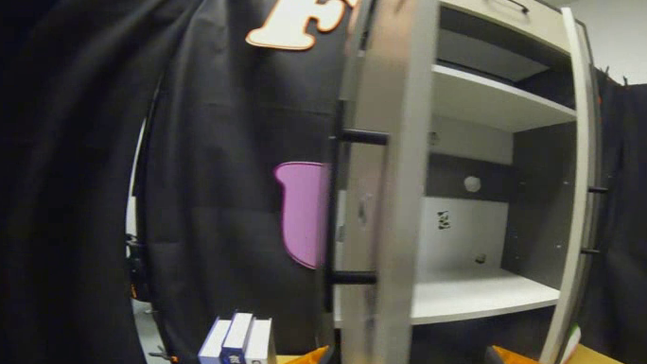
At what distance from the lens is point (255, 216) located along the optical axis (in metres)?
0.78

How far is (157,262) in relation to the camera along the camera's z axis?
2.482 feet

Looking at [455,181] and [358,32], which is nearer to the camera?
[358,32]

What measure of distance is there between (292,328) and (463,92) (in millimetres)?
811

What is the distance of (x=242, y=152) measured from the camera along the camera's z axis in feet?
2.55

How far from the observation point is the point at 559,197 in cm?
49.1

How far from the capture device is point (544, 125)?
1.835 feet

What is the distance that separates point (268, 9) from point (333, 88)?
0.37 meters

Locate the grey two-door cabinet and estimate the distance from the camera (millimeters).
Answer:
(507, 111), 537 millimeters

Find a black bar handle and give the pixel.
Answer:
(330, 207)

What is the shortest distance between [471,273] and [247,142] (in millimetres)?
676

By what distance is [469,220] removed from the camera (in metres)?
0.66

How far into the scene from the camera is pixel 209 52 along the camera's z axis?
75.0 centimetres

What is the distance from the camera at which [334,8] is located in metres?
0.78

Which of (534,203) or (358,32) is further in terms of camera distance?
(534,203)

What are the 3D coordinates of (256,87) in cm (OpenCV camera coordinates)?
(-19.3, -28.8, 77.7)

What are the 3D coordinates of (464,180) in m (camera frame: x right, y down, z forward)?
(0.333, -0.011, 0.663)

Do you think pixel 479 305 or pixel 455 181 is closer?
pixel 479 305

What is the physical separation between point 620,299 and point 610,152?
2.038 ft
